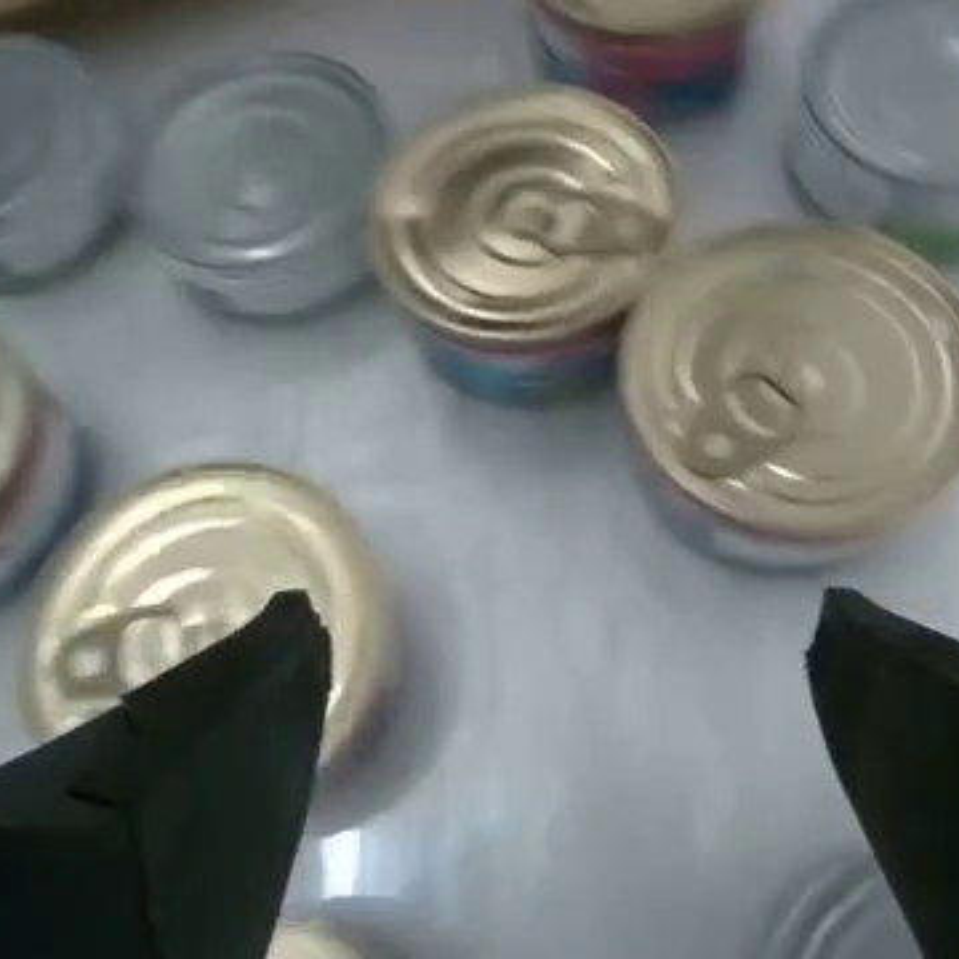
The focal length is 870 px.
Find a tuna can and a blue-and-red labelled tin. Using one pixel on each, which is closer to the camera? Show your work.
Tuna can: at (523, 209), depth ≈ 23.9 cm
Blue-and-red labelled tin: at (653, 51), depth ≈ 26.7 cm
Compare the depths: 23.9 < 26.7
Answer: tuna can
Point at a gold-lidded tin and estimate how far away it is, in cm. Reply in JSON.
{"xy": [222, 534], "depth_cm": 21.5}
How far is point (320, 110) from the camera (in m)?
0.27
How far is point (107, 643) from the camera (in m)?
0.21
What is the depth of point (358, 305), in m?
0.28
